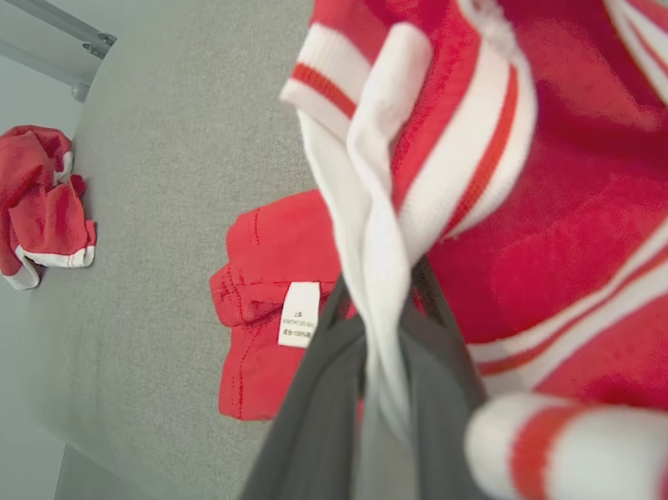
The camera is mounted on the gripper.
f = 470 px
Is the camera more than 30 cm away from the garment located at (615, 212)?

No.

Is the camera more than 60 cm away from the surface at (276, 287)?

No.

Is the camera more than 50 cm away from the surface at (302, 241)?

No.

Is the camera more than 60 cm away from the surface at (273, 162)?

No.

